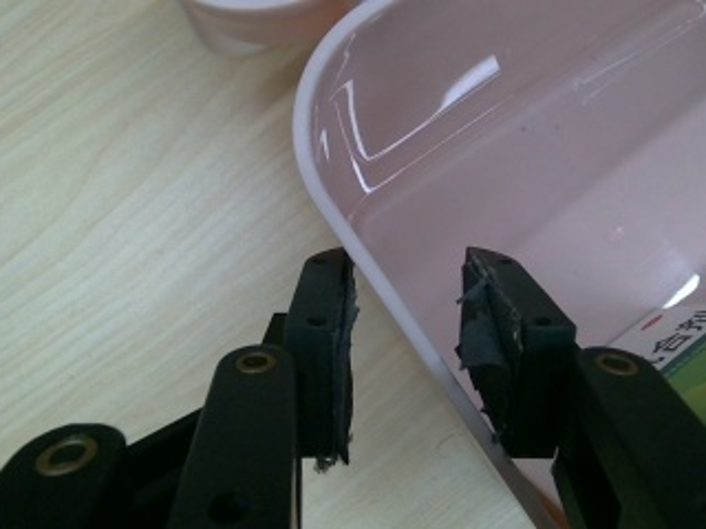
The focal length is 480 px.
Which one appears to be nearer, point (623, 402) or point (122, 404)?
point (623, 402)

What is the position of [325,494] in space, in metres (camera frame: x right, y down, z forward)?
(-0.011, 0.094, 0.196)

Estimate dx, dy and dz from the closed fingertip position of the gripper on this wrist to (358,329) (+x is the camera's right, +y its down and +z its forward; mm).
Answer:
(-11, 20, 89)

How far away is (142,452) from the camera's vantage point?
0.215 feet

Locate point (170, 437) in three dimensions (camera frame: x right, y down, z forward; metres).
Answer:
(-0.026, 0.025, 0.069)

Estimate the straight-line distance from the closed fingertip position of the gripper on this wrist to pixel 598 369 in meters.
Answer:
0.048

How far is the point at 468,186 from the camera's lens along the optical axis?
0.678ft

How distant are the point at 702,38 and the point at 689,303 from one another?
122 mm

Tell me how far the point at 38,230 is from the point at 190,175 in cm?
7.0

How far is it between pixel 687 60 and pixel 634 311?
0.118 meters

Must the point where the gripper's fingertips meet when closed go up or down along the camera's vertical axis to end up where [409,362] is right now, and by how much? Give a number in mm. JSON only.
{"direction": "down", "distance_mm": 34}

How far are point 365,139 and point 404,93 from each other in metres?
0.027

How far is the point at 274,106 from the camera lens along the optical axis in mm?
214

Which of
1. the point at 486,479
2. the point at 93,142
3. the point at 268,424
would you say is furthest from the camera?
the point at 93,142

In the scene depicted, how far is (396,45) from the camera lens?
0.207 metres

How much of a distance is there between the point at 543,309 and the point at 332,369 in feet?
0.126

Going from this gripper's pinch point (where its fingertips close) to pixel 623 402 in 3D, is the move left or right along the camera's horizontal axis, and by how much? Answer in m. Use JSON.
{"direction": "right", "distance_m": 0.024}

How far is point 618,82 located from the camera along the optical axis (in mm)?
211

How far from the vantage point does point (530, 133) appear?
20.9cm

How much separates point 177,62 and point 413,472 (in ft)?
0.677

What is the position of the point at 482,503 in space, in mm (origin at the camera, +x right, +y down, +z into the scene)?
(53, 98, 193)

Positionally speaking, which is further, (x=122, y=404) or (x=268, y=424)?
(x=122, y=404)

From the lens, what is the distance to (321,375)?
80 mm

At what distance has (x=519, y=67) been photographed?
0.212 metres

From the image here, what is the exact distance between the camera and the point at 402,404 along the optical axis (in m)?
0.198

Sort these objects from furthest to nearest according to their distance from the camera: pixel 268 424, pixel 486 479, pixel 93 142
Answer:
1. pixel 93 142
2. pixel 486 479
3. pixel 268 424

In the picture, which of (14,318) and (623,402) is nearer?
(623,402)
